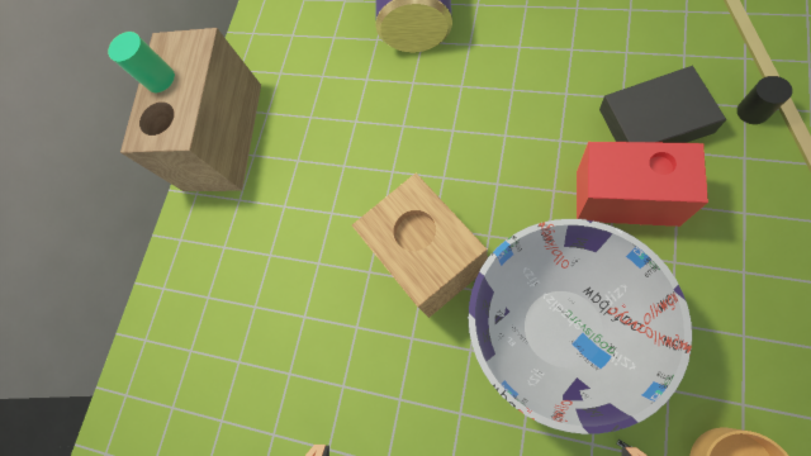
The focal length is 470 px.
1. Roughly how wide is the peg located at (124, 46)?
2.6 centimetres
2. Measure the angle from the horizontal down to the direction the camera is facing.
69°
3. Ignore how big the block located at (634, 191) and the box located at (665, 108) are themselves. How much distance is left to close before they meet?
0.8 centimetres
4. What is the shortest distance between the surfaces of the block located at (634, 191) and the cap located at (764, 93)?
6.7 centimetres
